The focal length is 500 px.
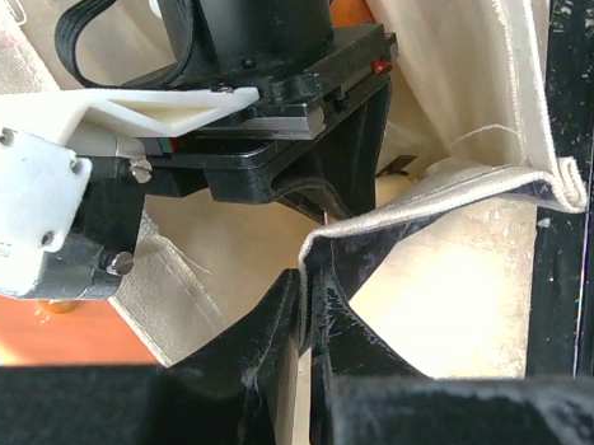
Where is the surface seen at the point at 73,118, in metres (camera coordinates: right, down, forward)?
(-0.045, -0.021, 0.101)

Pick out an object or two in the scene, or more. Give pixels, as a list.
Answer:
- cream canvas bag [482,160]

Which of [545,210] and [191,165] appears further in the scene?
[545,210]

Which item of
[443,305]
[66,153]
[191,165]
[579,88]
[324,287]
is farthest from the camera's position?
[443,305]

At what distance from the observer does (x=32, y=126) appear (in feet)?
0.34

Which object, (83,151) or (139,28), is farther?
(139,28)

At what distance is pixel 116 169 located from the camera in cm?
10.9

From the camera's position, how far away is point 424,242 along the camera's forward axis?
0.42 m

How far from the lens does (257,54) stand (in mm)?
151

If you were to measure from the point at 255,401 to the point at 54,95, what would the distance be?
0.245ft

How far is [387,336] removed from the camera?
1.443 feet

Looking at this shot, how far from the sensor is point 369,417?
0.110 feet

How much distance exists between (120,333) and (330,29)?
0.22 m

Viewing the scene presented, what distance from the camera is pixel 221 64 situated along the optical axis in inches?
6.08

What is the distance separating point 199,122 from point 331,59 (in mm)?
48

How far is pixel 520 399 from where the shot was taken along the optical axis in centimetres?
3.2

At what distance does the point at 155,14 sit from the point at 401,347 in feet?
1.07

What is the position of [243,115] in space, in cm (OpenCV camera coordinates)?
(-1.5, -3.0, 13.8)
